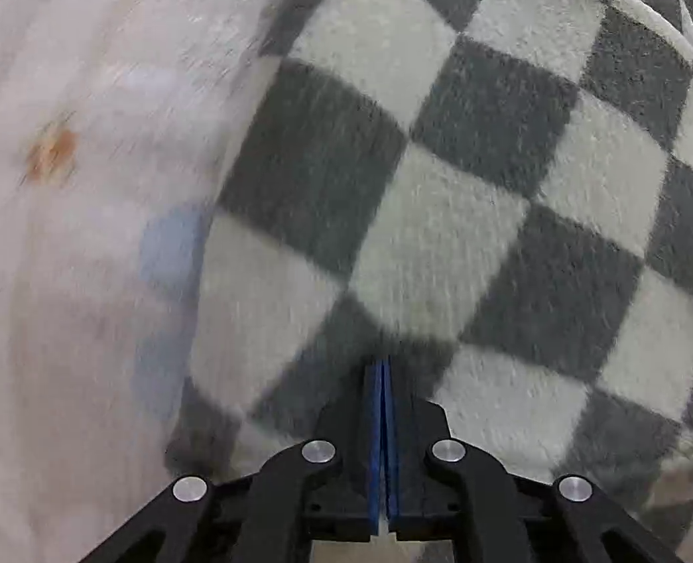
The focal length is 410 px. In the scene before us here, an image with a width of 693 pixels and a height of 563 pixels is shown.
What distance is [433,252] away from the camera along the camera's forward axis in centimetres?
12.2

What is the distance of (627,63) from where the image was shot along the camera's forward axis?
4.50 inches

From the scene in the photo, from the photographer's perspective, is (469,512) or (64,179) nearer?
(469,512)

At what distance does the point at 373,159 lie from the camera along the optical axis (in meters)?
0.119

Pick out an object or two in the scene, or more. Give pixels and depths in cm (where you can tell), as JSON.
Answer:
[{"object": "pale bedsheet", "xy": [14, 144]}, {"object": "checkered sweater", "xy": [445, 164], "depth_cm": 12.1}]

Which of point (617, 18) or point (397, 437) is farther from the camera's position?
point (617, 18)

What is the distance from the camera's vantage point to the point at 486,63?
0.392 ft

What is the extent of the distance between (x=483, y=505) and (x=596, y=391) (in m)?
0.085

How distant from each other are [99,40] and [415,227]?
0.593ft

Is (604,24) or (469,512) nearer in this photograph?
(469,512)

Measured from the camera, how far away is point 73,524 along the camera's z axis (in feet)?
0.489

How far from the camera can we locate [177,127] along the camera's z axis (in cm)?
14.3

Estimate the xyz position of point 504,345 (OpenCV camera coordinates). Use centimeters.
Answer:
(5.0, 2.0, 12.1)

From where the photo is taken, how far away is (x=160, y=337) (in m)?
0.145

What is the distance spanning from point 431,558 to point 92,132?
0.225m

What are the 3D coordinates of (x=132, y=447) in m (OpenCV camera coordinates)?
(-0.093, 0.071, 0.147)

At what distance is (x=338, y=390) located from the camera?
120mm

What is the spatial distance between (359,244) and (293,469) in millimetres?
68
